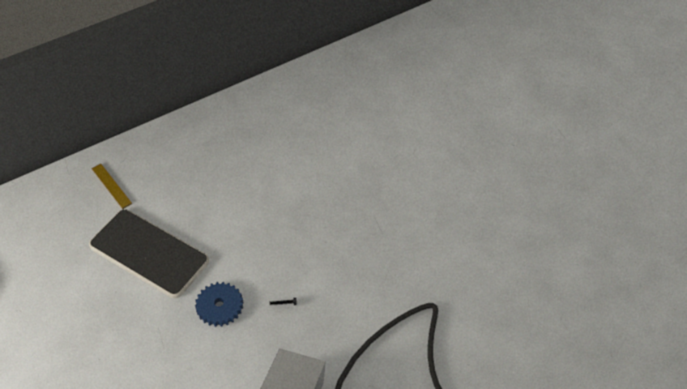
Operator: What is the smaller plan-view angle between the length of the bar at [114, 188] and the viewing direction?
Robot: 38 deg
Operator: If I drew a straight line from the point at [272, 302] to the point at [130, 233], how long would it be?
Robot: 20.6 cm
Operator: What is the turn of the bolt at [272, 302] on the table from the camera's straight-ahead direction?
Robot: 85 deg
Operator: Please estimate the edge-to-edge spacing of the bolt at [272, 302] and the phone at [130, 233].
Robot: 9.4 cm
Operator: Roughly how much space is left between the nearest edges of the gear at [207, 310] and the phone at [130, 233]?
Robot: 1.8 cm
